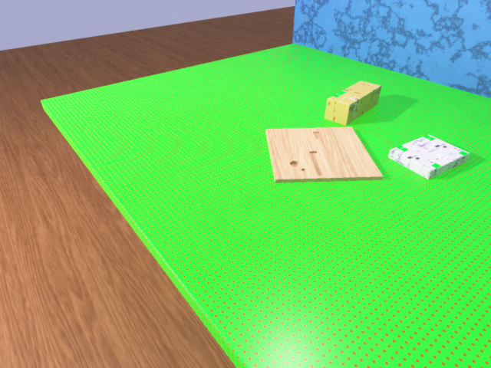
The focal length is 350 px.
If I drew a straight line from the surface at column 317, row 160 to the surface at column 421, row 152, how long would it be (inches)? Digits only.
7.9

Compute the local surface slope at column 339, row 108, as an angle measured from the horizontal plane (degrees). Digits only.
90

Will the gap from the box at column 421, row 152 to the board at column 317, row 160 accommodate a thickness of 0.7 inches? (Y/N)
Y

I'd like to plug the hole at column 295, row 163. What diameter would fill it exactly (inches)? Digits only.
0.8

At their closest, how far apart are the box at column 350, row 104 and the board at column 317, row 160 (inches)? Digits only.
0.8

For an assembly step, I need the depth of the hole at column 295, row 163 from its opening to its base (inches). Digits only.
0.3

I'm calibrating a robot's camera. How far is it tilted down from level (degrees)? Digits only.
36

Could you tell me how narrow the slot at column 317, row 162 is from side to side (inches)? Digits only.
0.6

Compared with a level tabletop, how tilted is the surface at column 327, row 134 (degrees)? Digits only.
0

